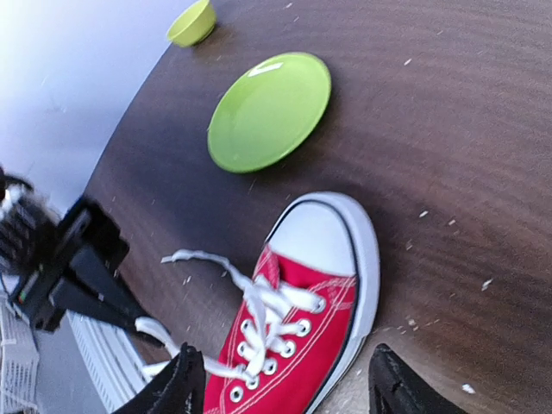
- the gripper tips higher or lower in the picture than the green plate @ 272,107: lower
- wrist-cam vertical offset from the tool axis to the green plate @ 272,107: up by 62 millimeters
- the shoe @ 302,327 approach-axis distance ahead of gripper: 57 millimeters
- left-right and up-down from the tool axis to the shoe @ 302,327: right by 11 millimeters and down by 44 millimeters
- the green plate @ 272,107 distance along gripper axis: 255 millimeters
